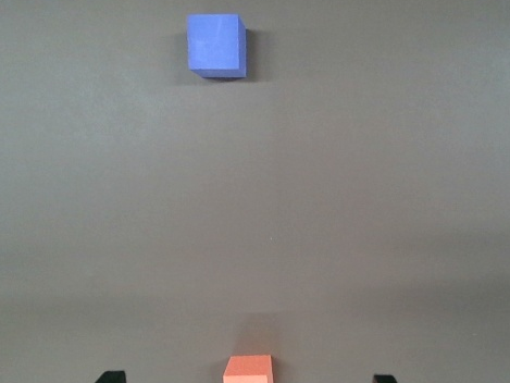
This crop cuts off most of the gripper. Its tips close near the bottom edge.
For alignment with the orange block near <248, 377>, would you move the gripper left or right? left
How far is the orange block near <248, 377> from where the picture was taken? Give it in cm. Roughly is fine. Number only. 57
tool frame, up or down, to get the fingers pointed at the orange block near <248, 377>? down
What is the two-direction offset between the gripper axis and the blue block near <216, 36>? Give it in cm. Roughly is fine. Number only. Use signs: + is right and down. (-6, -24)
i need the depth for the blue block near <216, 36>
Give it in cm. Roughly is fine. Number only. 49
